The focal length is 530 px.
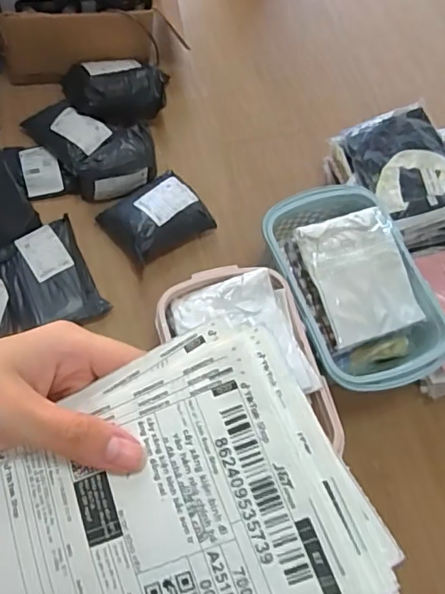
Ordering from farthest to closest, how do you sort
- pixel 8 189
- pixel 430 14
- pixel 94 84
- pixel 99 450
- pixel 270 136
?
pixel 430 14 > pixel 270 136 > pixel 94 84 > pixel 8 189 > pixel 99 450

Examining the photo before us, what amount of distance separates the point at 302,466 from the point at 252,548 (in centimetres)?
3.5

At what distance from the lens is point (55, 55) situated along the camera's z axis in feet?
4.571

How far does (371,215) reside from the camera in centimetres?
126.4

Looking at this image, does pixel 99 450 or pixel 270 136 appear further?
pixel 270 136

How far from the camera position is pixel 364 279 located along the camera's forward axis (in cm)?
122.7

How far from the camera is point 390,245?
125.8cm

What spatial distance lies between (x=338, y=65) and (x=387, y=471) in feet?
3.841

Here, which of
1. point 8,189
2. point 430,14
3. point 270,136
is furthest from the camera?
point 430,14

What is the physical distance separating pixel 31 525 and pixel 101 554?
0.033 meters

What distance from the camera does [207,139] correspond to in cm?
160.8

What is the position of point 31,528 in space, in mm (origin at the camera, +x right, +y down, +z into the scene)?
(-81, 95, 221)

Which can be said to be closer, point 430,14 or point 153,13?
point 153,13

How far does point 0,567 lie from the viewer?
221 mm

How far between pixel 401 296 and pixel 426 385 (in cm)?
26.4

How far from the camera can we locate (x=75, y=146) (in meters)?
1.379

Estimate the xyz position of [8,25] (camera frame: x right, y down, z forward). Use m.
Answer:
(-0.575, -0.729, 1.281)

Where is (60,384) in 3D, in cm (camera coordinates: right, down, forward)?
(-7.3, 3.8, 23.3)

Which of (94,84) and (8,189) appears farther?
(94,84)

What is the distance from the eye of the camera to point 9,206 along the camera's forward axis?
1.236m

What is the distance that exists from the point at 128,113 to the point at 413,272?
0.847 meters

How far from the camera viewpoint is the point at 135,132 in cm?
138.3

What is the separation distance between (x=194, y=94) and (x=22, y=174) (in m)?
0.607
